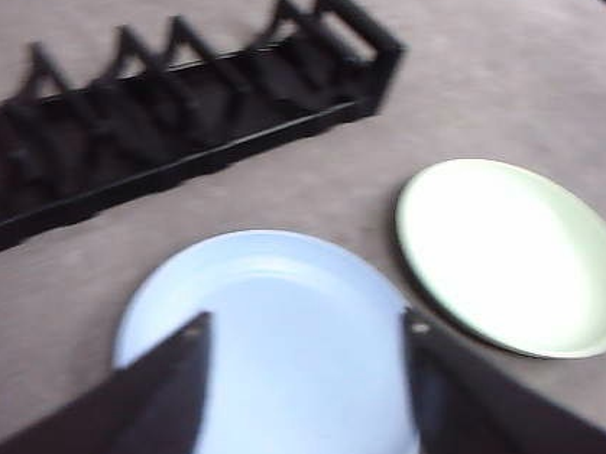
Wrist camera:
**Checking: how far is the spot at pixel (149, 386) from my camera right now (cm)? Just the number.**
9.8

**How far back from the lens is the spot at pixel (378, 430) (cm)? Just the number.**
41.7

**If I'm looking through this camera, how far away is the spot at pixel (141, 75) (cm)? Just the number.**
55.0

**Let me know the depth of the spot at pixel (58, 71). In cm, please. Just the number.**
45.5

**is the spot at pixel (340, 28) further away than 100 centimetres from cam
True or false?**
False.

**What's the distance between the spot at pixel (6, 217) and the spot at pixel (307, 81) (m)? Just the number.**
0.297

